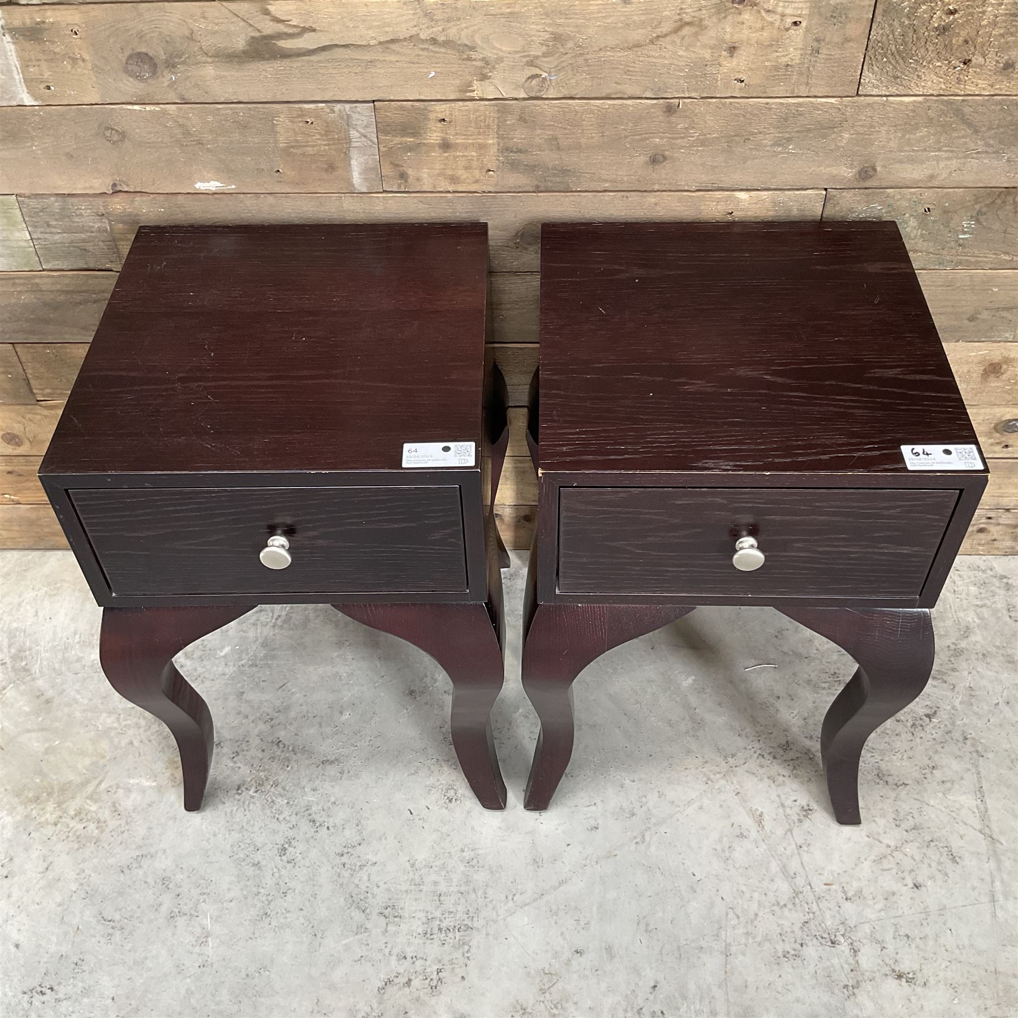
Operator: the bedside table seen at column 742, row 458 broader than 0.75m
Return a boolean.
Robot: False
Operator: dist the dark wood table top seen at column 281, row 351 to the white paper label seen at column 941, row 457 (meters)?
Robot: 0.64
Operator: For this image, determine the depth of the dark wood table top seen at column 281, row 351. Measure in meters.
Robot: 1.57
